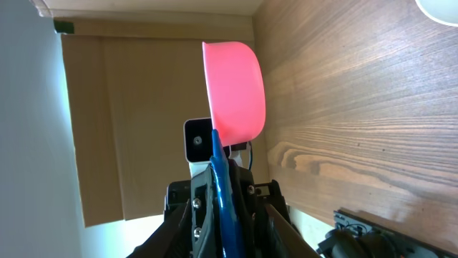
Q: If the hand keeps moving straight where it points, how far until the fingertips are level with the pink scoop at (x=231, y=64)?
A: The gripper's remaining advance to be level with the pink scoop at (x=231, y=64) is 6.4 centimeters.
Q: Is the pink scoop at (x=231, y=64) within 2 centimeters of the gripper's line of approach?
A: no
